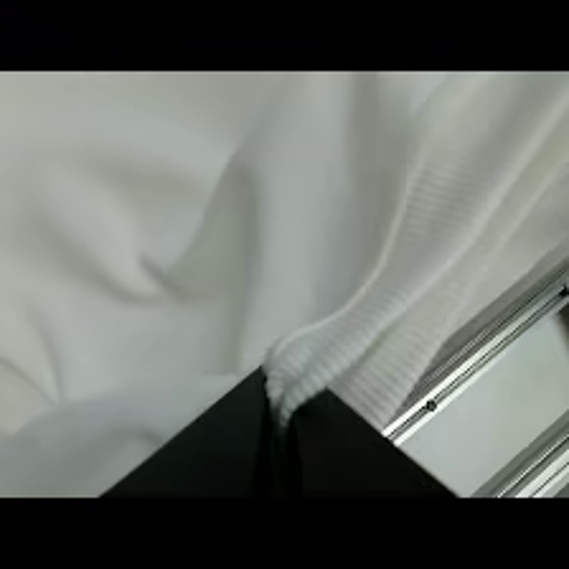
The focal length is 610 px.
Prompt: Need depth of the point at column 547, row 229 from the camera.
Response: 0.443 m

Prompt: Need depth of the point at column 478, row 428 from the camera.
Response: 0.456 m

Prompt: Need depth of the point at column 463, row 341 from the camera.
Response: 0.444 m

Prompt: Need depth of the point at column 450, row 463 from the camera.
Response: 0.454 m

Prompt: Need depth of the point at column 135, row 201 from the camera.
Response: 0.342 m

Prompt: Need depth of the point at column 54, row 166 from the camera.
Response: 0.324 m

